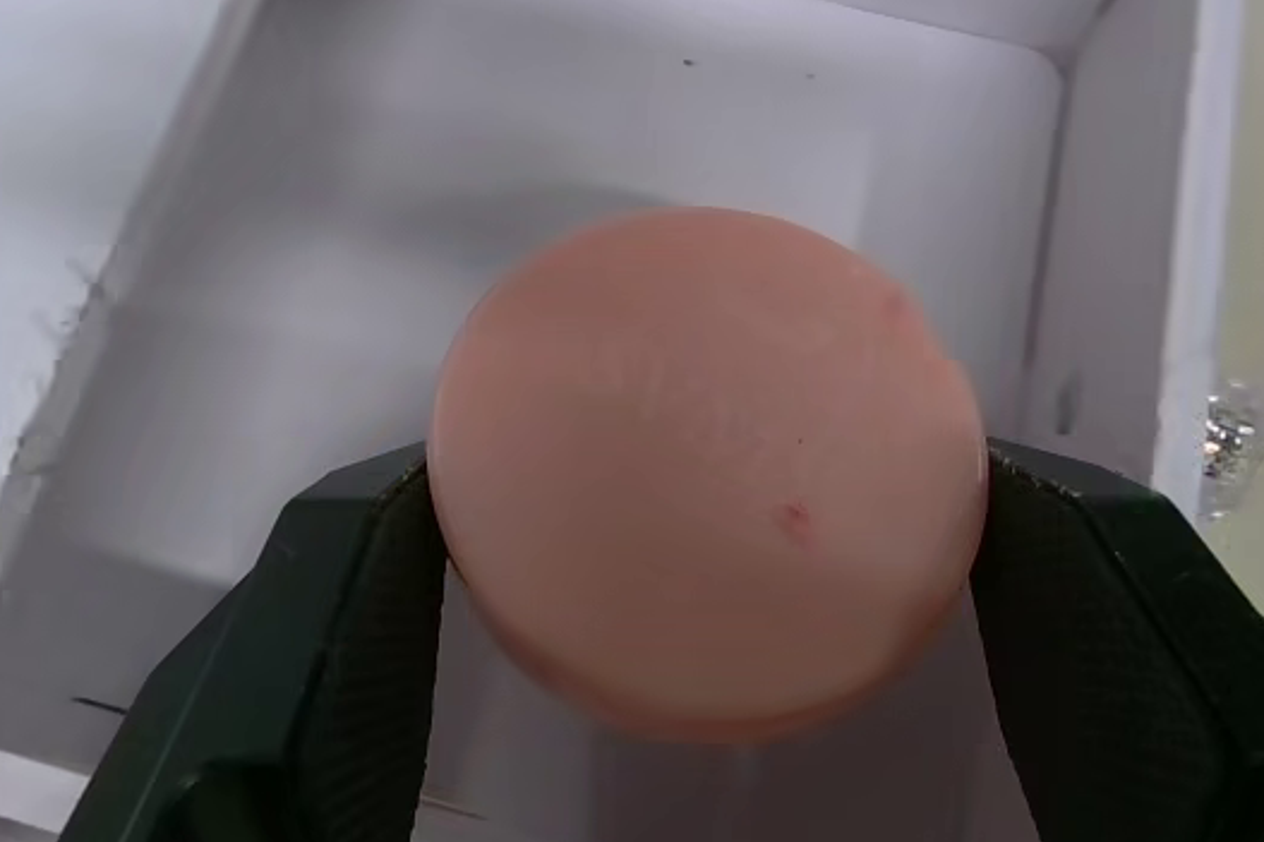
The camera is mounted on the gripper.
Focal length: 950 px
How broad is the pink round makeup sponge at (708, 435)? 4.6 cm
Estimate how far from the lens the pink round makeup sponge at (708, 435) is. 8.1 cm
